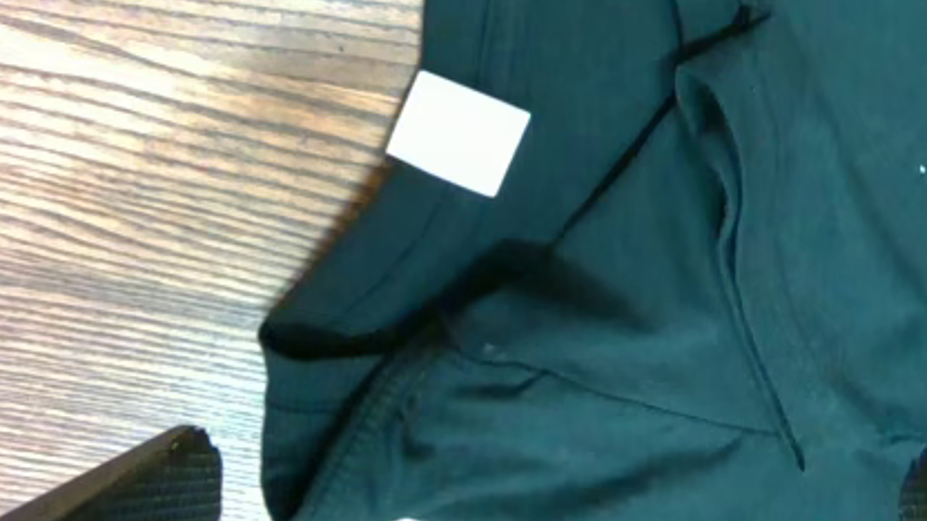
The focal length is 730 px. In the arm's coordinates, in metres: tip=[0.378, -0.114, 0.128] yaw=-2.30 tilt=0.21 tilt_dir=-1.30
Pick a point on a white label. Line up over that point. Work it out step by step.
White label: pixel (457, 134)
Where the gripper would land: (514, 200)
Error right in the image ≈ -0.017 m
Error up in the image ≈ 0.021 m
Image right, in the arm's axes = (cos(yaw), sin(yaw)) = (cos(-2.30), sin(-2.30)) = (-0.666, -0.746)
Image up, in the arm's axes = (-sin(yaw), cos(yaw)) = (0.746, -0.666)
Move = error right * image right + error up * image up = -0.017 * (-0.666, -0.746) + 0.021 * (0.746, -0.666) = (0.027, -0.001) m
Target = tip + move = (0.378, -0.114) + (0.027, -0.001) = (0.405, -0.115) m
Distance to move = sqrt(0.027^2 + (-0.001)^2) = 0.027 m
Already lined up (within 0.02 m)? 0.027 >= 0.02, so no
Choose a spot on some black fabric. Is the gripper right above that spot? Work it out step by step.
Black fabric: pixel (872, 230)
Where the gripper would land: (514, 200)
Error right in the image ≈ 0.117 m
Error up in the image ≈ -0.012 m
Image right, in the arm's axes = (cos(yaw), sin(yaw)) = (cos(-2.30), sin(-2.30)) = (-0.666, -0.746)
Image up, in the arm's axes = (-sin(yaw), cos(yaw)) = (0.746, -0.666)
Move = error right * image right + error up * image up = 0.117 * (-0.666, -0.746) + (-0.012) * (0.746, -0.666) = (-0.087, -0.079) m
Target = tip + move = (0.378, -0.114) + (-0.087, -0.079) = (0.291, -0.193) m
Distance to move = sqrt((-0.087)^2 + (-0.079)^2) = 0.118 m
Lined up (within 0.02 m)? 0.118 >= 0.02, so no
